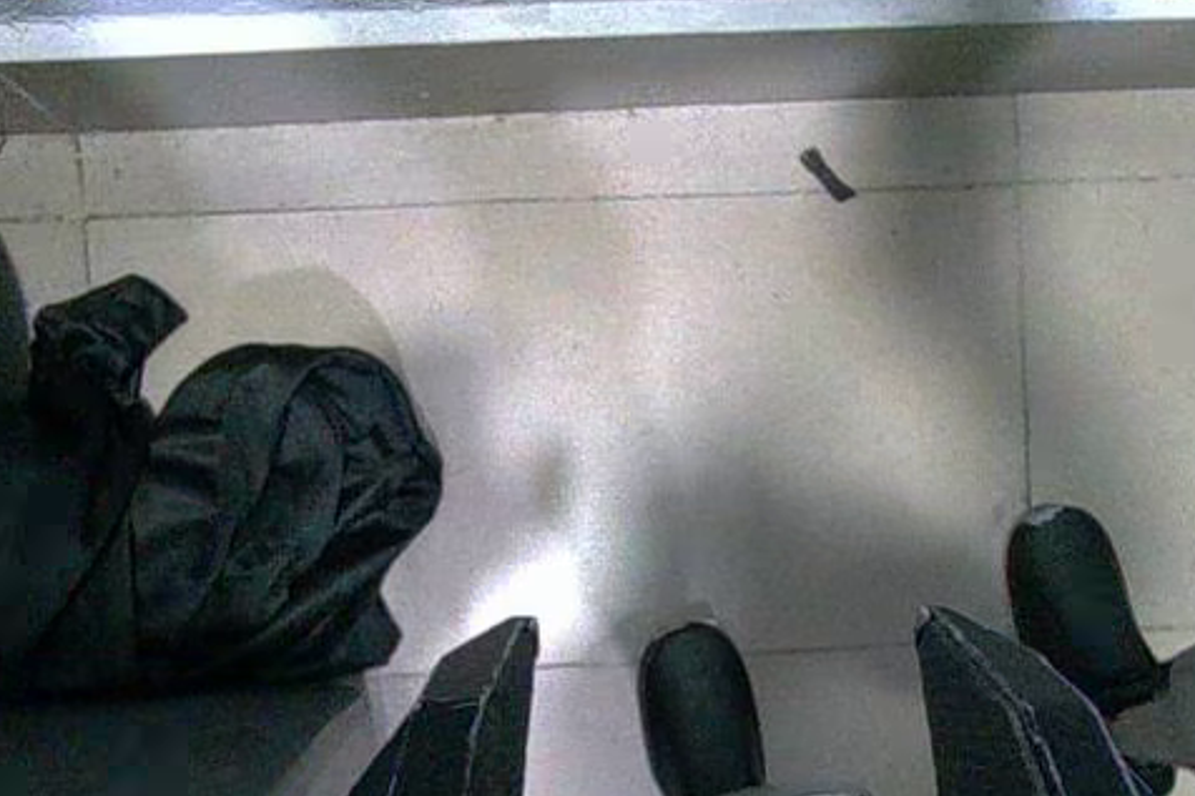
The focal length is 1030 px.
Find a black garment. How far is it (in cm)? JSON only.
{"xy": [64, 543], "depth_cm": 50.3}
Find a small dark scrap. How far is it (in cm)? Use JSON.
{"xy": [817, 161], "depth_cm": 64.3}
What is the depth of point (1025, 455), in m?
0.656
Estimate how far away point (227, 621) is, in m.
0.557
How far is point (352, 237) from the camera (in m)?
0.632
